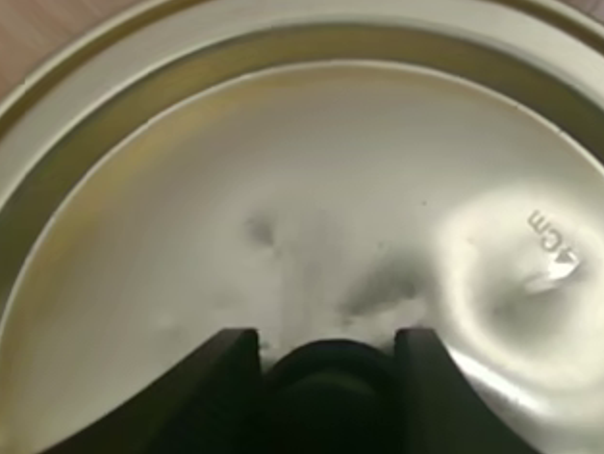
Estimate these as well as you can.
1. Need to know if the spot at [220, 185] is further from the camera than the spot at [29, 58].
no
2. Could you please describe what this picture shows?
A close-up view shows a round, shiny, silvery metal object with a raised rim and a small marking on its surface, with dark gripper parts at the bottom edge.
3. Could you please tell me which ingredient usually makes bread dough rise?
Yeast
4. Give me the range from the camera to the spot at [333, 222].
about 14.2 centimetres
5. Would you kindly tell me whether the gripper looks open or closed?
Open, with its tips apart
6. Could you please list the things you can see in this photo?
A round shiny metal object, a black gripper
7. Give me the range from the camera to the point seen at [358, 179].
about 14.1 centimetres
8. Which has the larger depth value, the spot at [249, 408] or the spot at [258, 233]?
the spot at [258, 233]
